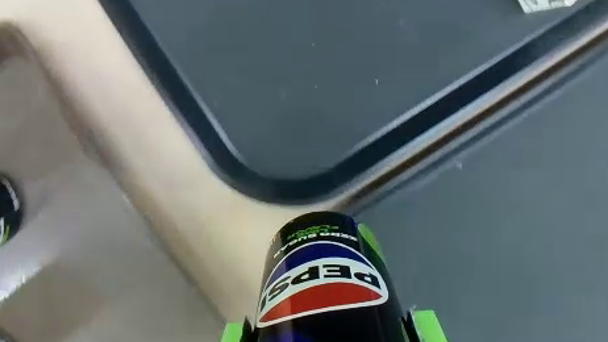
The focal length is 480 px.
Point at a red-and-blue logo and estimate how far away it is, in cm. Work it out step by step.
Pixel: (321, 276)
Endpoints: (263, 289), (374, 268)
Size in the image = √((374 − 263)² + (289 − 268)²) = 113 px
Real size ≈ 3.7 cm
Distance = focal length × real size ÷ size in the image = 480 × 3.7 ÷ 113 = 15.7 cm
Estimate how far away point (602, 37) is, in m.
0.27
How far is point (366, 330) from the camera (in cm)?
11.7
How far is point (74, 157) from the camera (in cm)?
27.5
